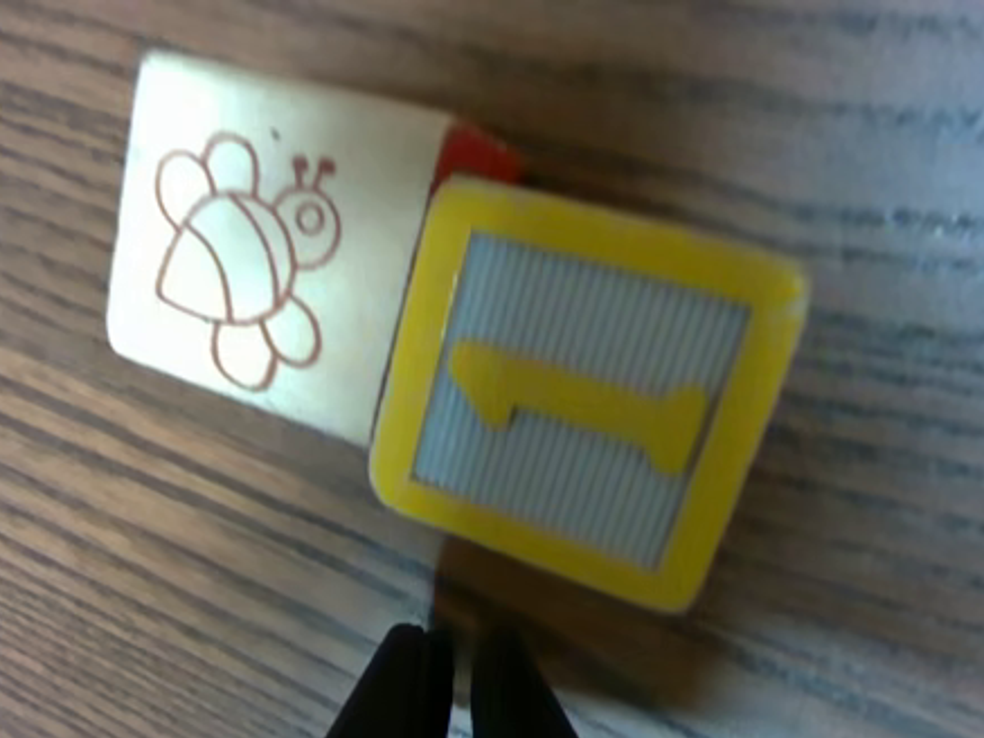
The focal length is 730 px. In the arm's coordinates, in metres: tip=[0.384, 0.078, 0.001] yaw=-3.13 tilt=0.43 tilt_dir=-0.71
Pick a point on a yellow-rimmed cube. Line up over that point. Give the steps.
Yellow-rimmed cube: pixel (597, 338)
Where the gripper would land: (447, 639)
Error right in the image: about 0.023 m
Error up in the image: about 0.045 m
Image right, in the arm's axes = (cos(yaw), sin(yaw)) = (cos(-3.13), sin(-3.13)) = (-1.000, -0.012)
Image up, in the arm's axes = (-sin(yaw), cos(yaw)) = (0.012, -1.000)
Move = error right * image right + error up * image up = 0.023 * (-1.000, -0.012) + 0.045 * (0.012, -1.000) = (-0.022, -0.045) m
New position = tip + move = (0.384, 0.078) + (-0.022, -0.045) = (0.362, 0.033) m
Distance to move = sqrt((-0.022)^2 + (-0.045)^2) = 0.050 m
Lined up before moving (within 0.02 m)? 0.050 >= 0.02, so no
